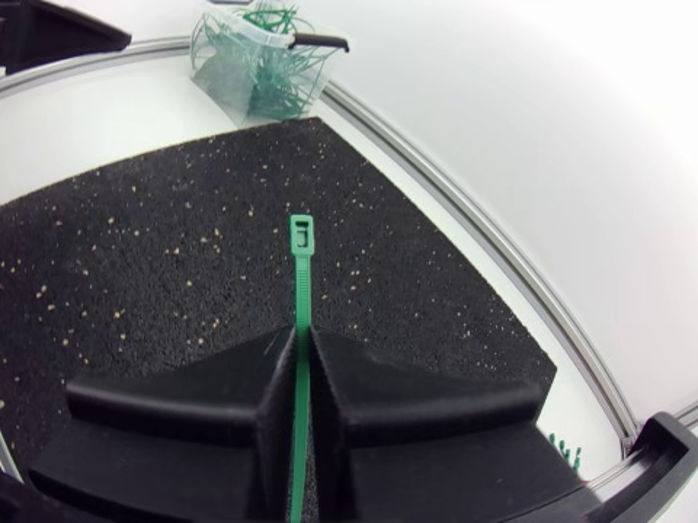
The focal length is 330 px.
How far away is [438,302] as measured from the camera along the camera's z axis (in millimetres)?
408

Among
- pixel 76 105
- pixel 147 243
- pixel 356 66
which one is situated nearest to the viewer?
pixel 147 243

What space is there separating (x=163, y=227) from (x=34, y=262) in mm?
150

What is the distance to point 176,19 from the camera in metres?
0.509

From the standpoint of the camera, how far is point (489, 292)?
463 millimetres

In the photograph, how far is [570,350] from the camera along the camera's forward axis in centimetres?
49.4

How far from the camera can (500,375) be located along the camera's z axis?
381 mm

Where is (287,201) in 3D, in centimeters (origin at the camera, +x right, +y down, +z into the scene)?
(-7.6, -7.5, 40.2)

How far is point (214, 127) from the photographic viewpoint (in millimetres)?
453

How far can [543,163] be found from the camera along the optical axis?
45.9 cm

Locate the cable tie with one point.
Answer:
(300, 284)

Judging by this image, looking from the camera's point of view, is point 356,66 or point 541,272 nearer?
point 541,272

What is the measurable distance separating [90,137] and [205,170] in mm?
197

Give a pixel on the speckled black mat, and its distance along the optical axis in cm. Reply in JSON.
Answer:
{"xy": [117, 291], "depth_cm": 24.6}

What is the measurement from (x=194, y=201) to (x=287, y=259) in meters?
0.127

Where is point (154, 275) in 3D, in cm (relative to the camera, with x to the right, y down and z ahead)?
(-18.1, 1.5, 27.3)

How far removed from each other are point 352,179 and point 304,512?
0.428 metres

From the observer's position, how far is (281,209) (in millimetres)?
390

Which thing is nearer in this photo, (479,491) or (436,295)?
(479,491)
